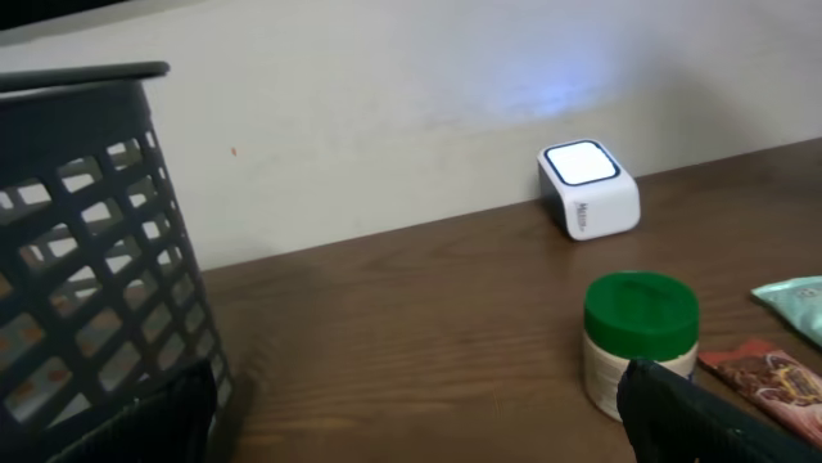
Input: How big is the sideways gap from the hand to the packet at (x=775, y=381), and which way in cm?
Output: Right: 23.1 cm
Input: The packet at (x=775, y=381): does the gripper go up or down in its camera picture to point straight at it?
Output: Down
Input: remaining TCP advance to the packet at (x=775, y=381) in cm?
Output: 12.4 cm
